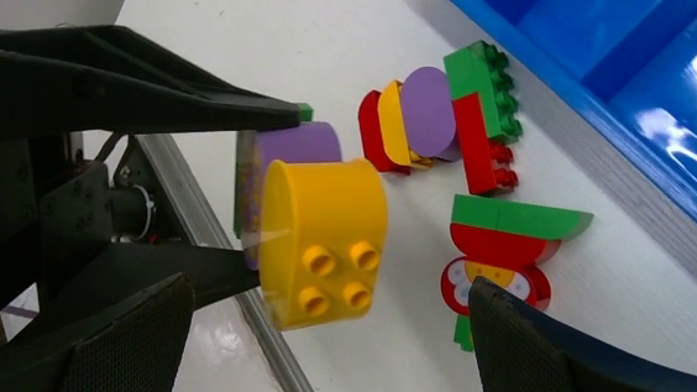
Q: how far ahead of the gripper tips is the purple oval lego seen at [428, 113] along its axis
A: That'd be 191 mm.
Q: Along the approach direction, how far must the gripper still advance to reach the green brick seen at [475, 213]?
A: Looks like 124 mm.
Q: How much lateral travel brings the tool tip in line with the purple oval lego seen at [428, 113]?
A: It's 58 mm to the right.
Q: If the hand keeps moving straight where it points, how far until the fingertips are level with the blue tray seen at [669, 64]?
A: Something like 160 mm.
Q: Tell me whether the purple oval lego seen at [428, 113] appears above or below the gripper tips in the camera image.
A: The purple oval lego seen at [428, 113] appears above the gripper tips in the camera image.
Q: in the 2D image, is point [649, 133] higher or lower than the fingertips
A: Point [649, 133] is higher in the 2D image.
